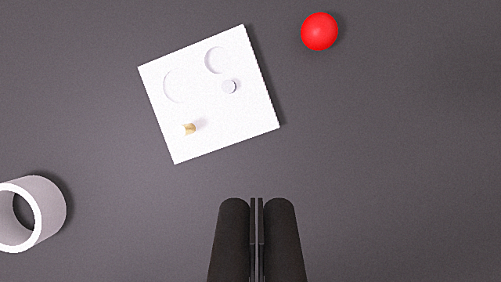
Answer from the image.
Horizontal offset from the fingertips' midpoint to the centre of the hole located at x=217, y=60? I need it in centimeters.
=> 12 cm.
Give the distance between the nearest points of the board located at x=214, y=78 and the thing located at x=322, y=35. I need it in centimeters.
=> 6 cm.
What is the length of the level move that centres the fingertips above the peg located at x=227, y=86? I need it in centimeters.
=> 9 cm.
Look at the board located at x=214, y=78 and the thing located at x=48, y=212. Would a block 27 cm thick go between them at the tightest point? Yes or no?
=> No.
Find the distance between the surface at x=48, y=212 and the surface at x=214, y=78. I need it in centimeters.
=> 29 cm.
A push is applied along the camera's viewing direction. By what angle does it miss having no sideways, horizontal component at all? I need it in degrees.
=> 9°.
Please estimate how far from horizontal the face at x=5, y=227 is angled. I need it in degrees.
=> 90°.
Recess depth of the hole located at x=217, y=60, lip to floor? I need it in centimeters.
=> 1 cm.
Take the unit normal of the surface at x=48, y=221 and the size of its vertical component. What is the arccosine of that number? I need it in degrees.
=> 90°.
